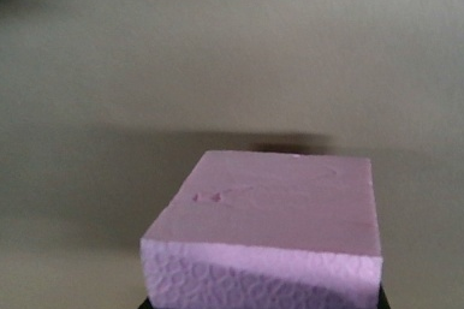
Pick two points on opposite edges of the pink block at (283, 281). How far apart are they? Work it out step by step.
True size ≈ 5.9 cm
Edges: (145, 280), (378, 282)
Apparent size = √((378 − 145)² + (282 − 280)²) = 233 px
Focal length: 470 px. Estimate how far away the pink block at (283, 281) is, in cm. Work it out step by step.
Depth = focal length × true size ÷ apparent size = 470 × 5.9 ÷ 233 = 11.9 cm
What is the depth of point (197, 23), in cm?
17.9
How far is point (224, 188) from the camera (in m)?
0.141
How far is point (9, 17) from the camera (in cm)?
17.7
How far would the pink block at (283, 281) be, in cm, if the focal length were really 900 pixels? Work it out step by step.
Depth = focal length × true size ÷ apparent size = 900 × 5.9 ÷ 233 = 22.8 cm
